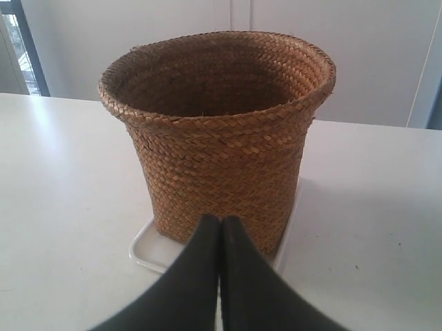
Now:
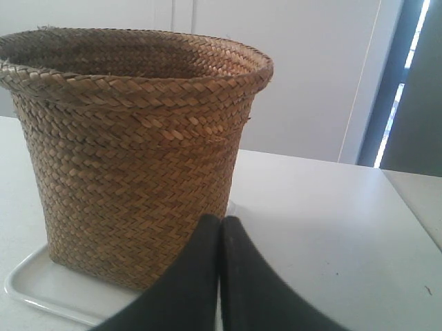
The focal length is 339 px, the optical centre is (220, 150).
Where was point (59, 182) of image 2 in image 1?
[165, 183]
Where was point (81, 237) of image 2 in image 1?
[182, 220]
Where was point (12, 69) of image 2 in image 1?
[132, 113]
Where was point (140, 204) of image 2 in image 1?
[227, 199]
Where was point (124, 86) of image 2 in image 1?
[215, 124]
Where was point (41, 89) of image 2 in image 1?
[155, 129]
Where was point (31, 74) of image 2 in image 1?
[146, 118]
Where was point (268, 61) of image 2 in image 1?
[330, 67]
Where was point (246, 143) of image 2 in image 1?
hidden
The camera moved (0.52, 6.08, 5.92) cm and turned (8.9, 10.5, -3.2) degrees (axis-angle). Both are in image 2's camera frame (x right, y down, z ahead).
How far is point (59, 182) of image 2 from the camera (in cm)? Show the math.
Same point in image 1: (165, 183)
Lens distortion: small
With the camera's turn undone = (165, 183) rotated by (-8.9, -10.5, 3.2) degrees = (92, 235)
Shift in y = 235 - 182 = 53 px
Pixels from centre = 235 - 150 = 85 px
Depth = (focal length · move down - pixels from centre · move ahead) / shift = (339 · 6.08 - 85 · 5.92) / 53 = (2061.12 - 503.2) / 53 = 1557.92 / 53 = 29.4 cm
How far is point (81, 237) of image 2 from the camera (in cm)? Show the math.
Same point in image 1: (182, 220)
Lens distortion: small
With the camera's turn undone = (182, 220) rotated by (-8.9, -10.5, 3.2) degrees = (108, 277)
Shift in y = 277 - 237 = 40 px
Pixels from centre = 277 - 150 = 127 px
Depth = (focal length · move down - pixels from centre · move ahead) / shift = (339 · 6.08 - 127 · 5.92) / 40 = (2061.12 - 751.84) / 40 = 1309.28 / 40 = 32.7 cm
